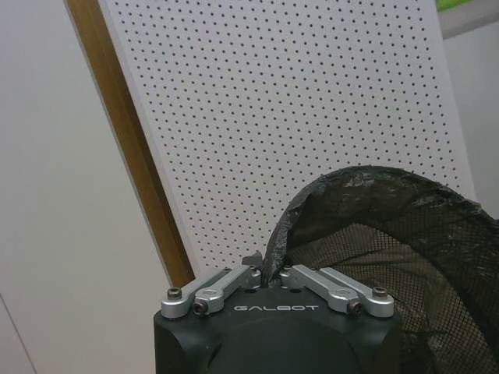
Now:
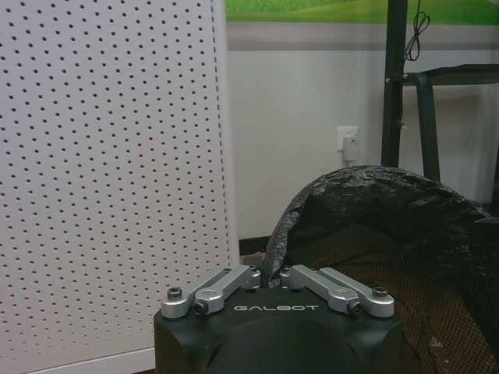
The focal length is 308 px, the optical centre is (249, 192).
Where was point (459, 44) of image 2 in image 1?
out of view
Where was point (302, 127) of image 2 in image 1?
[478, 110]
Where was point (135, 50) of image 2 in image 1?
[377, 94]
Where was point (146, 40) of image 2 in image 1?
[385, 83]
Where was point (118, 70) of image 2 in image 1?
[366, 114]
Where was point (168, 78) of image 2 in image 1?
[407, 108]
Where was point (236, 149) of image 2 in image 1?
hidden
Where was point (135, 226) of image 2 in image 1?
hidden
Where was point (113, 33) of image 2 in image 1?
[359, 87]
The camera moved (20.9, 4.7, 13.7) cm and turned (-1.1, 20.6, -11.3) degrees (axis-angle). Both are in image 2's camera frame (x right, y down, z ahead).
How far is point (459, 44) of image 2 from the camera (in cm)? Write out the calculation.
Match in image 1: out of view, so can't triangulate
Estimated depth ≈ 111.1 cm
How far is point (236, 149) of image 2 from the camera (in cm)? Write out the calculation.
Match in image 1: hidden, so can't triangulate
Estimated depth ≈ 100.6 cm
